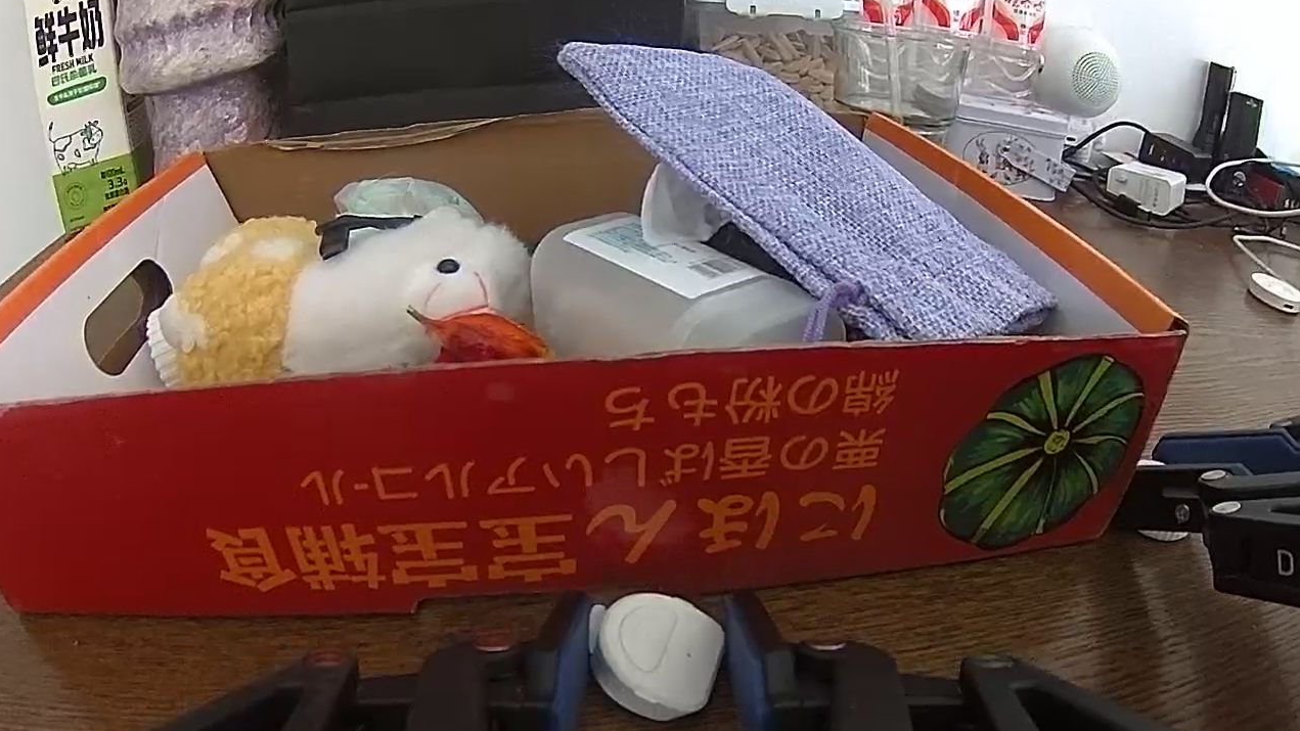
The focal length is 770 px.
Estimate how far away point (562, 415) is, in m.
0.144
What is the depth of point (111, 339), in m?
0.215
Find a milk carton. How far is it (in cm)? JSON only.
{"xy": [96, 133], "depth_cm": 42.1}
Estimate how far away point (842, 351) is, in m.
0.144
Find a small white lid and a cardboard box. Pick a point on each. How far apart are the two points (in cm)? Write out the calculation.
Small white lid: at (654, 645), depth ≈ 15.0 cm
Cardboard box: at (91, 489), depth ≈ 13.6 cm
Gap across the image ≈ 12.9 cm
Depth gap = 15.0 − 13.6 = 1.4 cm
Straight-line distance = √(gap across the image² + depth gap²) = √(12.9² + 1.4²) = 13.0 cm
